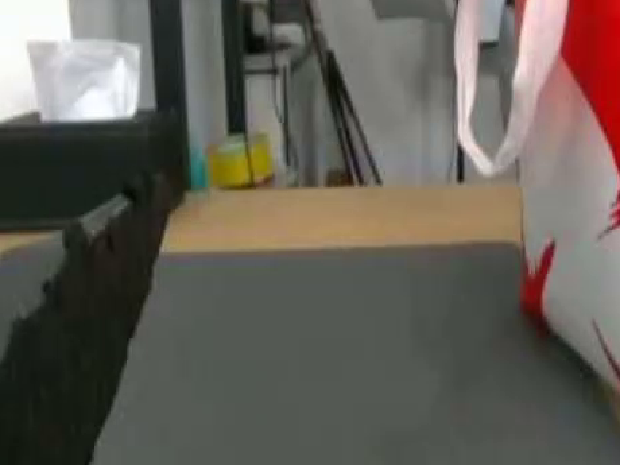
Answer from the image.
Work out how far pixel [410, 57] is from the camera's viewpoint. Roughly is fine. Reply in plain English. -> Around 310 cm.
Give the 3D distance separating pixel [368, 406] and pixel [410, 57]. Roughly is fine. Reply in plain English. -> They're about 282 cm apart.
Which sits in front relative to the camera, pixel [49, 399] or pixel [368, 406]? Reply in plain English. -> Pixel [49, 399] is closer.
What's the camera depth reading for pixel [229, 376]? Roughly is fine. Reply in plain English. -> I'd estimate 46 cm.
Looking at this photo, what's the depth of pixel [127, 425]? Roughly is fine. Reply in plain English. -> Its depth is about 42 cm.
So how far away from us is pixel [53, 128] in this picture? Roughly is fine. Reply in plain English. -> The camera is 77 cm from pixel [53, 128].
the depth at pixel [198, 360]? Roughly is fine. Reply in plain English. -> Estimated at 48 cm.
